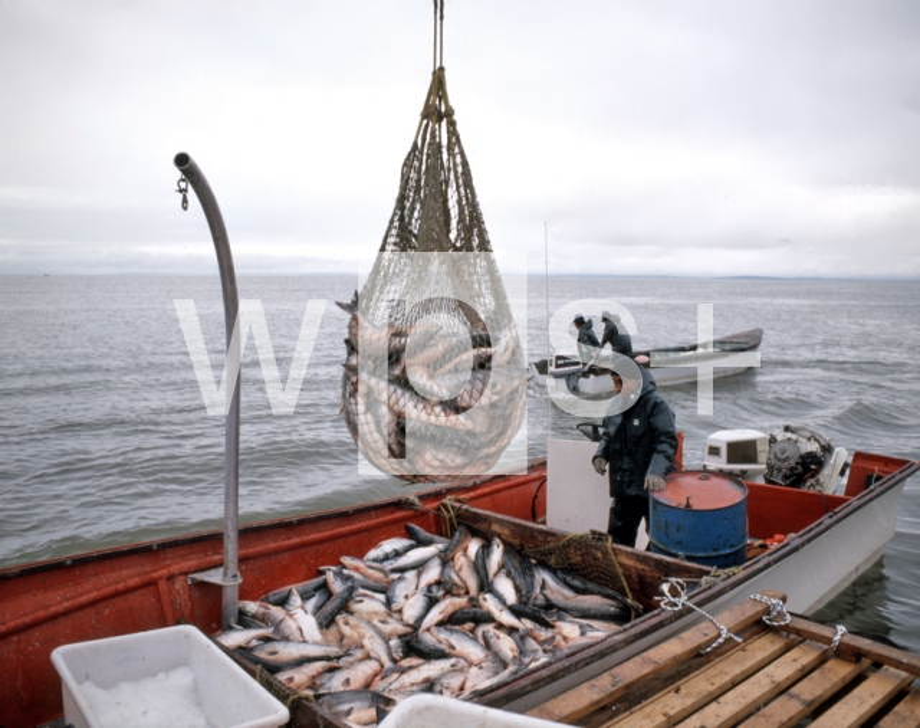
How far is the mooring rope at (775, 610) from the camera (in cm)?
423.4
